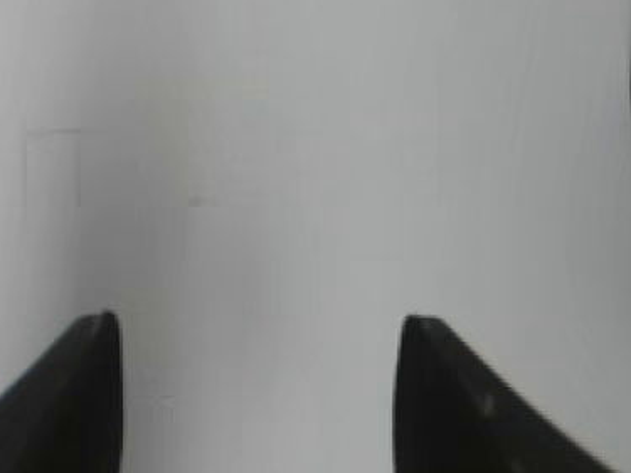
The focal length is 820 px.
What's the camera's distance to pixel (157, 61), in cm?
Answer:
38.8 cm.
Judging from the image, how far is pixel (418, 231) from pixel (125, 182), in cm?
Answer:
13.8 cm.
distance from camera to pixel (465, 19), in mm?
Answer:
390 mm.
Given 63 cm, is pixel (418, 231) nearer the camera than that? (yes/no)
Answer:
Yes.
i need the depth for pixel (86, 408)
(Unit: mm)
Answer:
98 mm.
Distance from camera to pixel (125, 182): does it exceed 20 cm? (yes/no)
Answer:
Yes.
